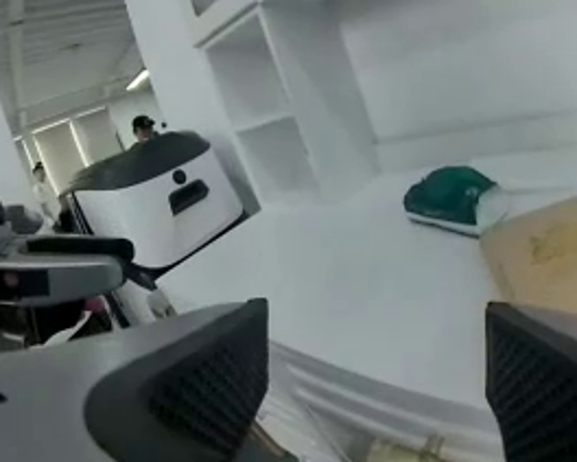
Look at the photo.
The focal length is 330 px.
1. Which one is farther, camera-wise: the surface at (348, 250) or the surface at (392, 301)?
surface at (348, 250)
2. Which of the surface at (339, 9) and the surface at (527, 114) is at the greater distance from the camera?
surface at (339, 9)
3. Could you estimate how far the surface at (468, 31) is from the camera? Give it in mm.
555
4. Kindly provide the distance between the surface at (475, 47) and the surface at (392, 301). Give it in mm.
578
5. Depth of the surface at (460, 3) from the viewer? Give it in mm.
532
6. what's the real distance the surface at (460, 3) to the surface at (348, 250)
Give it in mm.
584
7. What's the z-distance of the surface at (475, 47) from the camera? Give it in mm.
565
